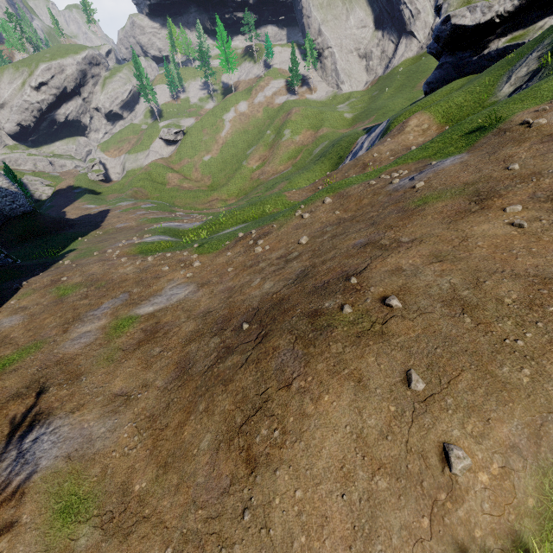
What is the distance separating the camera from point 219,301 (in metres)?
7.99

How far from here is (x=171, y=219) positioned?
2680cm

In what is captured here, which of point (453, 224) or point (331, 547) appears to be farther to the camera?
point (453, 224)

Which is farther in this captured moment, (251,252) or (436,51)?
(436,51)

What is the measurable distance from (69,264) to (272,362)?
15.9 m

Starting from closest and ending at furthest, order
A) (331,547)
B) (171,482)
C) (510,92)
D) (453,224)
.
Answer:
(331,547) → (171,482) → (453,224) → (510,92)

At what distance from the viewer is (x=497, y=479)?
105 inches

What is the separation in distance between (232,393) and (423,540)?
299 cm

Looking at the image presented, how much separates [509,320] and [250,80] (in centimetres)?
9593

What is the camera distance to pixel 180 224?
24781mm

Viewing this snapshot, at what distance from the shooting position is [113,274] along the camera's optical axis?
12312 millimetres

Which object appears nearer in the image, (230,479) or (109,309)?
(230,479)

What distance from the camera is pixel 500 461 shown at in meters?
2.72

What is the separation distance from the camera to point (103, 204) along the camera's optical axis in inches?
1731

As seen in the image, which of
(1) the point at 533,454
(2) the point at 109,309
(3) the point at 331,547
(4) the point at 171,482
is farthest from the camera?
(2) the point at 109,309

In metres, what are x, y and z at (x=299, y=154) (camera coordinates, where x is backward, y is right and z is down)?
(-54.31, 4.50, -24.02)

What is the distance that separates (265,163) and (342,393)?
59.6 m

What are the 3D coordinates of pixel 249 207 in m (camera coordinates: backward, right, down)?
(-19.88, -1.96, -4.94)

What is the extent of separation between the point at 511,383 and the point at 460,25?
96.9 ft

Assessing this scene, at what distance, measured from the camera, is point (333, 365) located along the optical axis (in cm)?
387

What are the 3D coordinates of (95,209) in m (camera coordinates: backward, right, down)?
(-40.94, -26.80, -9.91)

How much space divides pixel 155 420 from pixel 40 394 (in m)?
3.68

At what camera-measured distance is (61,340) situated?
856 centimetres
